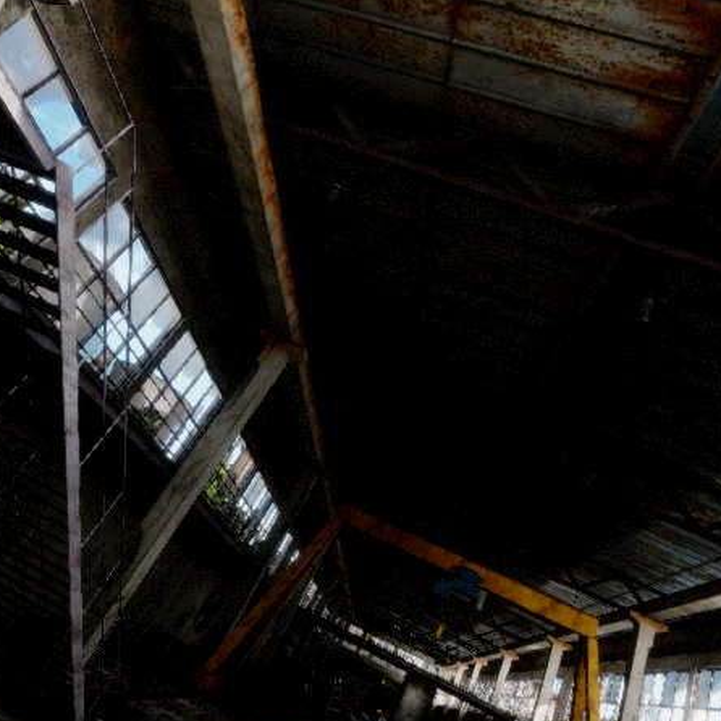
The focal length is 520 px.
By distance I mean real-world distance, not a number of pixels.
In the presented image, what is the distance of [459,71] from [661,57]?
2603 mm

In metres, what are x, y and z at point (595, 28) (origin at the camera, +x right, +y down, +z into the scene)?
(2.90, -4.02, 6.50)

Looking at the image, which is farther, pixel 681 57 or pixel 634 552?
pixel 634 552

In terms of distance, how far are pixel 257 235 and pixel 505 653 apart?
107ft

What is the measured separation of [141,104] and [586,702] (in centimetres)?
1852

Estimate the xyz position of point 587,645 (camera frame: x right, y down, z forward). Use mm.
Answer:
(7060, 8880, 15001)

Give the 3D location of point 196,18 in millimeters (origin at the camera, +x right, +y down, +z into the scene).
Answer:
(-1992, -4171, 6864)

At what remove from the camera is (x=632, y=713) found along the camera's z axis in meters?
14.3

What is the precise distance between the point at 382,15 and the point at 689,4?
3.83 m

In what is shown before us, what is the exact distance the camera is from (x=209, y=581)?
21.3 meters

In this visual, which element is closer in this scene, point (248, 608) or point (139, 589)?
point (139, 589)

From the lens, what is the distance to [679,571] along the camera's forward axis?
52.9 ft

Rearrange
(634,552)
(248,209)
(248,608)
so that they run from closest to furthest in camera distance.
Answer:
1. (248,209)
2. (634,552)
3. (248,608)

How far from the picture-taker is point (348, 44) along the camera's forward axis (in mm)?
8116

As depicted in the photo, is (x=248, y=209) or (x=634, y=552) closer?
(x=248, y=209)

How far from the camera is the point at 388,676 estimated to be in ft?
191

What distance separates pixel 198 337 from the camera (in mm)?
14162

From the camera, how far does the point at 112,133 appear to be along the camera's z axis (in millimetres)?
9557

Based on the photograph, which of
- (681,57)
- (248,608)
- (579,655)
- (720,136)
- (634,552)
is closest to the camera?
(681,57)

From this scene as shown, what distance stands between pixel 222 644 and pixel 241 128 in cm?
1349

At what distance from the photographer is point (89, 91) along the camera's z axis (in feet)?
29.2

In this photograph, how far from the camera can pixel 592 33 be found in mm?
6546

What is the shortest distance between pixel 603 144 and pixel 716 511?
1051cm
